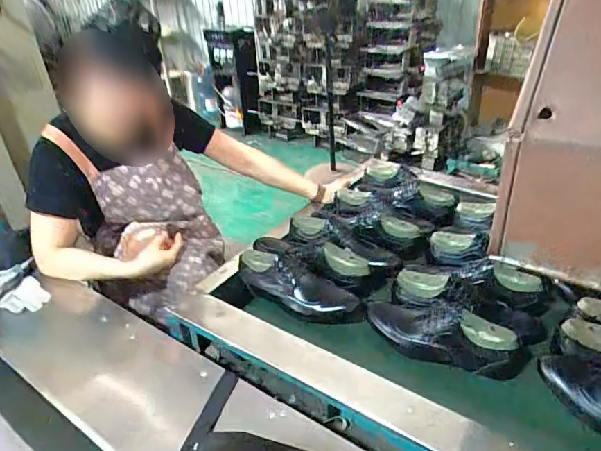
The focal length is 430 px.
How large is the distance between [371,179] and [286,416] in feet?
2.806

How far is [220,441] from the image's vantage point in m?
0.610

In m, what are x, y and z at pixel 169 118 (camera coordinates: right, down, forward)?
(-0.335, -0.276, 1.129)

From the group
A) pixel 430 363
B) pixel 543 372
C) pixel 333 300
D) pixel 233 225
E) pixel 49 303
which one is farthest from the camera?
pixel 233 225

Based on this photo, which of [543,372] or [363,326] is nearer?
[543,372]

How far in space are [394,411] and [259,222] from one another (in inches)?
85.55

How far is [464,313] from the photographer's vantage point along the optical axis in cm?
76.9

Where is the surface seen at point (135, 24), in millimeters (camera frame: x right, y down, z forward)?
(-392, -479, 1053)

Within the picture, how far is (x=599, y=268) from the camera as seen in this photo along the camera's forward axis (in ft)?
1.267

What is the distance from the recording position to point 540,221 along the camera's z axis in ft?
1.308

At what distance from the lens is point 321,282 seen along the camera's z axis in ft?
3.042

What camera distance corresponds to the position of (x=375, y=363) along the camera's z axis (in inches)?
32.98

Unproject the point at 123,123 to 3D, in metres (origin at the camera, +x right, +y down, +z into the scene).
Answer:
(-0.471, -0.271, 1.179)

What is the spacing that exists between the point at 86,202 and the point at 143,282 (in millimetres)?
272

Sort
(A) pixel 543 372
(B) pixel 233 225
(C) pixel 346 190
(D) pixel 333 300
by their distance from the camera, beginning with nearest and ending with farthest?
(A) pixel 543 372
(D) pixel 333 300
(C) pixel 346 190
(B) pixel 233 225

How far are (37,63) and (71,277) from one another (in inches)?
24.49

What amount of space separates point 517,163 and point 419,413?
1.527ft

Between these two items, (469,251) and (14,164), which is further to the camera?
(14,164)

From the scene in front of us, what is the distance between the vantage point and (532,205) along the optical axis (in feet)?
1.310

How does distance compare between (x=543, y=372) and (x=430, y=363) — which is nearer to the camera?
(x=543, y=372)

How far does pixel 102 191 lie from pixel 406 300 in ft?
2.698

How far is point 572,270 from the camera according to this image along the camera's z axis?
0.396 m

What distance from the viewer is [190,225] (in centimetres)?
132.6
